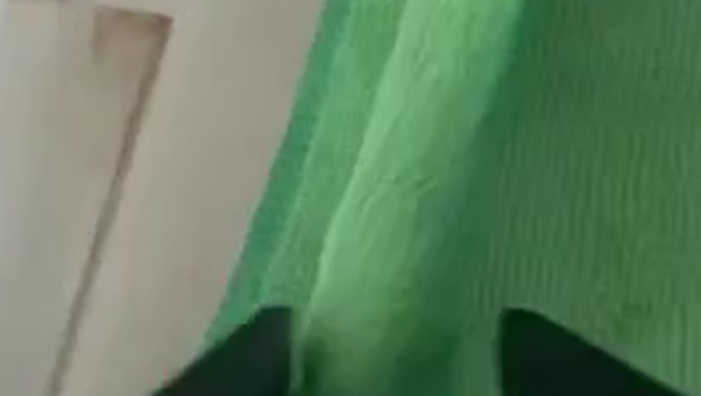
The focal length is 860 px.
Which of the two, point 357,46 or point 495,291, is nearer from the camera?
point 495,291

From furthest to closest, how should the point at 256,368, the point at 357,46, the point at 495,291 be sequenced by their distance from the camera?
the point at 357,46
the point at 495,291
the point at 256,368

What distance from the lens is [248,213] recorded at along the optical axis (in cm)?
15.8

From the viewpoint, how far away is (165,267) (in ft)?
0.514

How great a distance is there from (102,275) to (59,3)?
0.059m

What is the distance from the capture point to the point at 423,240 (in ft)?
0.400

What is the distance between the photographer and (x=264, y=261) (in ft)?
0.506

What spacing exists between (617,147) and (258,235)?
0.064m

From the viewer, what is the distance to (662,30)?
151 millimetres

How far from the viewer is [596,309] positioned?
13.8 cm

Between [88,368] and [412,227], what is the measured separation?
0.069 m

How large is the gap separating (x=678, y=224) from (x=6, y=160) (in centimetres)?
12.4

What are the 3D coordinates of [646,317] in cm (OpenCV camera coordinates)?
(4.6, 1.9, 13.7)

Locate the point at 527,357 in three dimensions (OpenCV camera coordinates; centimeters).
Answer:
(1.9, 1.7, 9.4)

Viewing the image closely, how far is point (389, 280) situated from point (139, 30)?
0.279ft

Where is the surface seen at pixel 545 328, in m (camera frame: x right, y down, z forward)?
(0.022, 0.015, 0.099)

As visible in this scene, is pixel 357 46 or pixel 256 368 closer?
pixel 256 368

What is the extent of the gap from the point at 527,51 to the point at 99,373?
0.310 ft

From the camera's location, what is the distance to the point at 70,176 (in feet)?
0.538

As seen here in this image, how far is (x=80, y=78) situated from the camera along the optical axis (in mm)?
170

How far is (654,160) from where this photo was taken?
144mm

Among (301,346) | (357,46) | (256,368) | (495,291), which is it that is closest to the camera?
(256,368)
